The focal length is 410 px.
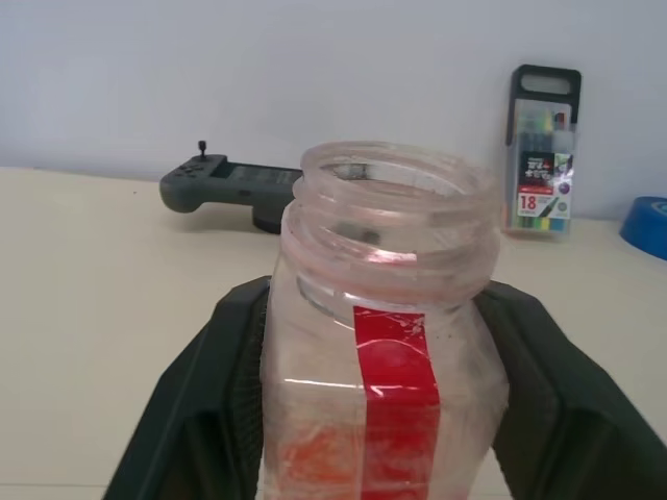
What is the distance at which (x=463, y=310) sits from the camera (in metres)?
0.078

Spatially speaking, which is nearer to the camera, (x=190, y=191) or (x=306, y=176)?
(x=306, y=176)

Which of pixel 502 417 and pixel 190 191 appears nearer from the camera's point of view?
pixel 502 417

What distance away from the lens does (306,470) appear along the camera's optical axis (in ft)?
0.229

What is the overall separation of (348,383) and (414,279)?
0.020 m

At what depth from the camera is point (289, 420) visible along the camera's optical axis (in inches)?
2.60

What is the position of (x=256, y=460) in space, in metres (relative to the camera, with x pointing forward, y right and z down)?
(0.069, -0.013, 0.035)

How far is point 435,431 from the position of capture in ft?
0.214

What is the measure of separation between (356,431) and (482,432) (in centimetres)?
2.2

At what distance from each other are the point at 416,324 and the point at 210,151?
471 mm

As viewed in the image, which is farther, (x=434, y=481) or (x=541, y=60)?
(x=541, y=60)

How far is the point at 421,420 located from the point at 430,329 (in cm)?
1.6

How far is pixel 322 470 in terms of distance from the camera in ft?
0.227

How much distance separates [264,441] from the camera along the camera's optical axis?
7.1 cm

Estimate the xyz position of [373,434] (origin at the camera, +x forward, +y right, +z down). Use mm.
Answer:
(65, 6, 29)

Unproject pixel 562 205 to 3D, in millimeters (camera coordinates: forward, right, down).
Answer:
(459, 256, -54)

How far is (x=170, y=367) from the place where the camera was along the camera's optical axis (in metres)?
0.069

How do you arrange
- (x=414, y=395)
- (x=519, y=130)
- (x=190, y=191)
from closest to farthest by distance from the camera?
1. (x=414, y=395)
2. (x=190, y=191)
3. (x=519, y=130)

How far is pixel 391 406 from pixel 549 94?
514 millimetres

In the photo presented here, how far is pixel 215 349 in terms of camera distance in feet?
0.224

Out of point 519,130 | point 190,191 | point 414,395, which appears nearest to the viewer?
point 414,395

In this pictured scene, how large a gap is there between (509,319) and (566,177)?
0.459 m

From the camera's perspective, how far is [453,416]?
0.210 feet
